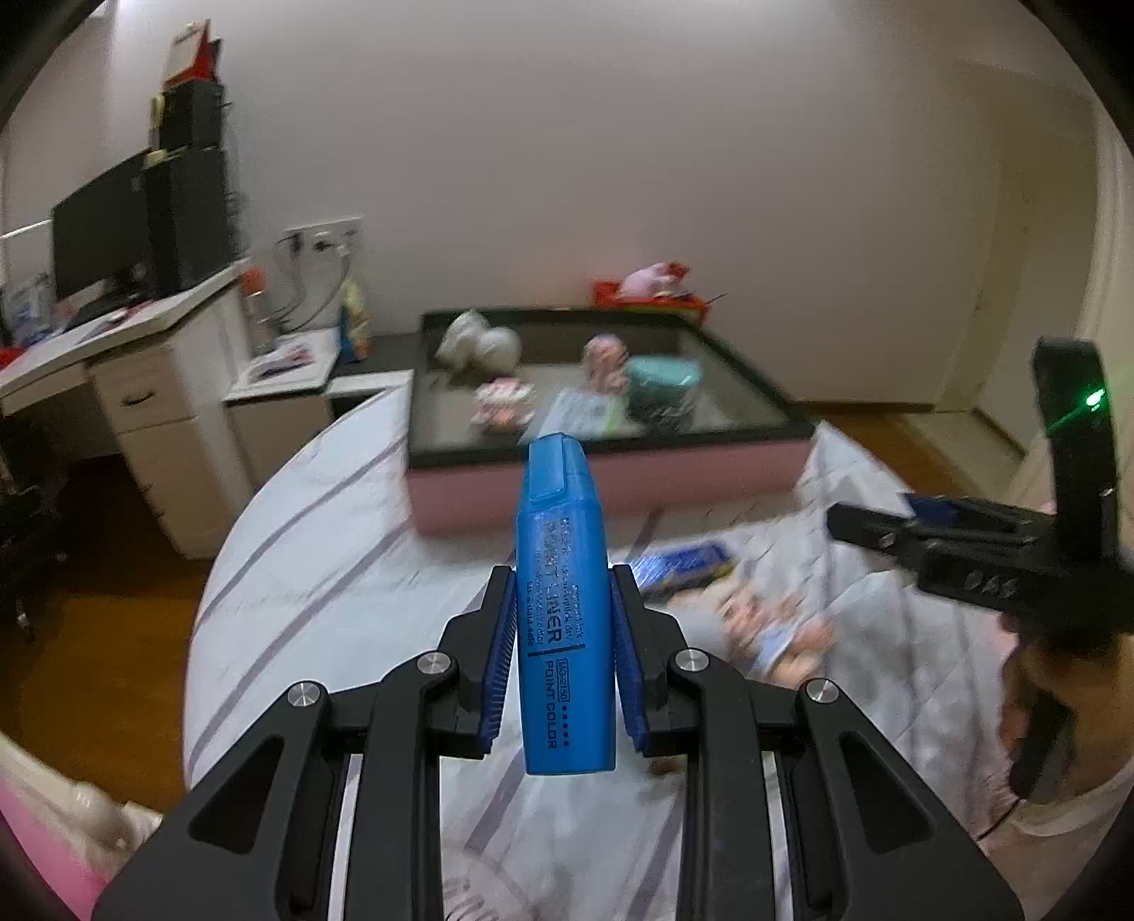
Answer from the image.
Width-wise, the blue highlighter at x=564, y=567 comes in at 1 inch.
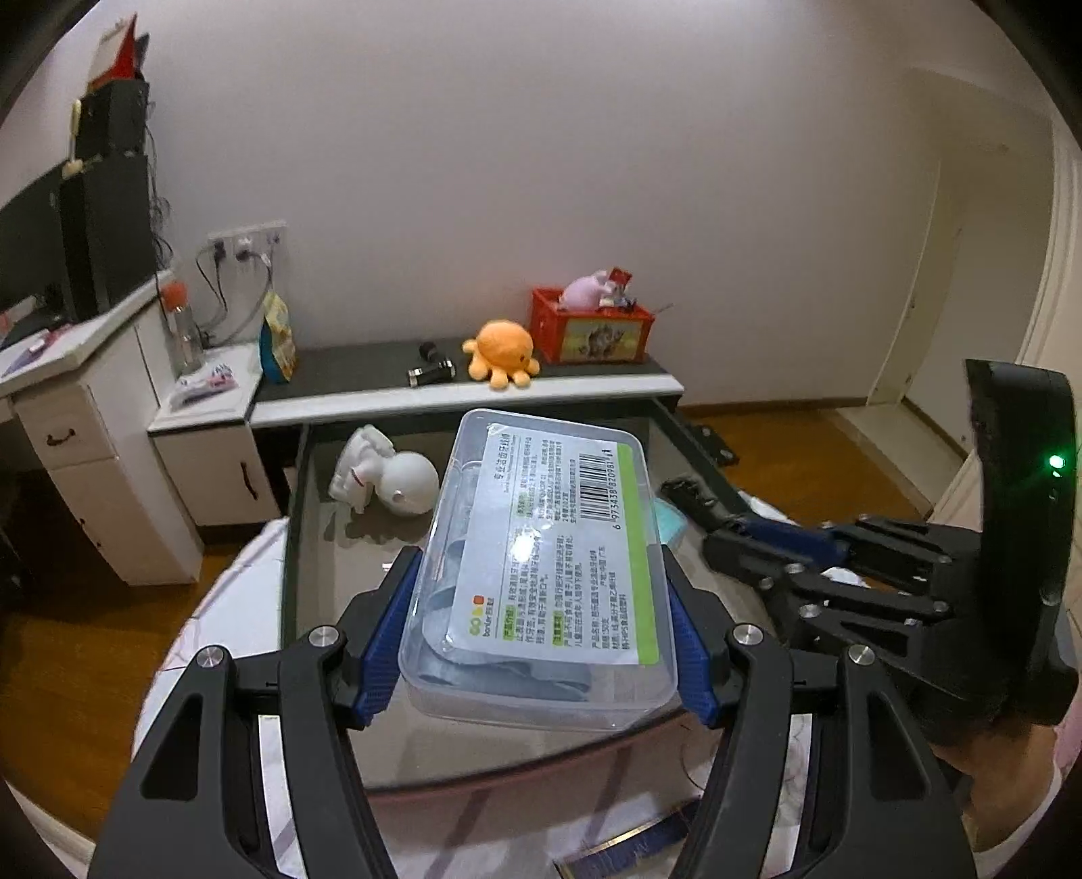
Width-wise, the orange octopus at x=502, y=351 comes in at 7 inches.
